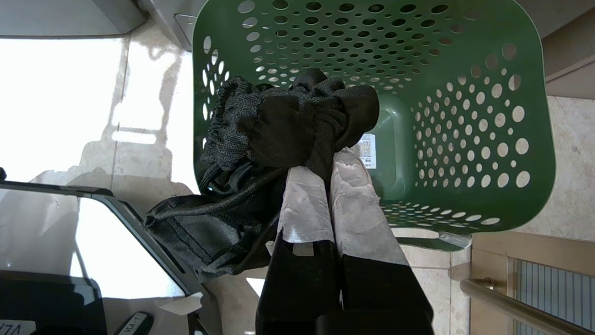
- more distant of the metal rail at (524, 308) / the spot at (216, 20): metal rail at (524, 308)
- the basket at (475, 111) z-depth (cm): 46.1
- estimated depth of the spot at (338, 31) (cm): 44.2
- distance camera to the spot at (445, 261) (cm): 66.4
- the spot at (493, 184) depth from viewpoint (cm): 42.9
